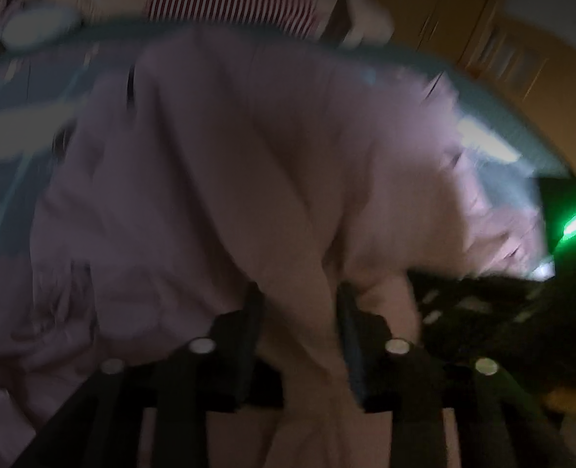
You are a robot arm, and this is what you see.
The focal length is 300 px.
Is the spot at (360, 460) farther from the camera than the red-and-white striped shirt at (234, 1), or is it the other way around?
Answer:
the red-and-white striped shirt at (234, 1)
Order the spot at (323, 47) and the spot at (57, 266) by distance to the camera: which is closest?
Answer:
the spot at (57, 266)
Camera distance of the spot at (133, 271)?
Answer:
16.5 centimeters
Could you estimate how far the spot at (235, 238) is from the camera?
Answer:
15.2 centimeters
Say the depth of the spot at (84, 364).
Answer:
12.4 centimeters
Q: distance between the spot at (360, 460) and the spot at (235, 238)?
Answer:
15.3 centimeters
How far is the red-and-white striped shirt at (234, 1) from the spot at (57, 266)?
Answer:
88.1 centimeters
